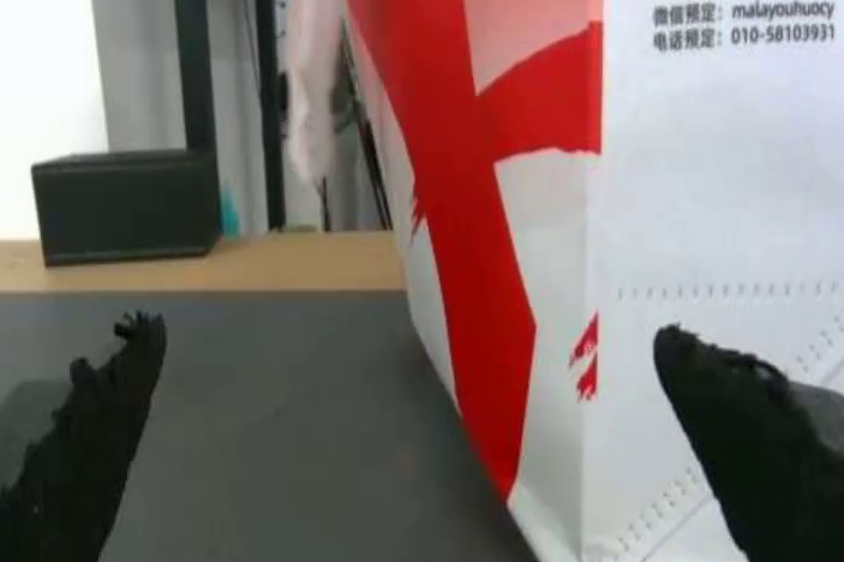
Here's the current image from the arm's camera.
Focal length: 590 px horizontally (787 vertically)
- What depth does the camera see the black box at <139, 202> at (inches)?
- The black box at <139, 202> sits about 27.9 in away.
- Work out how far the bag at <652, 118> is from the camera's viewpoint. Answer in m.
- It's about 0.194 m away.
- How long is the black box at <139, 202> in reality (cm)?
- I'd guess 21.6 cm.
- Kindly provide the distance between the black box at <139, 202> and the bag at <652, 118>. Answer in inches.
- My estimate is 25.1 in.
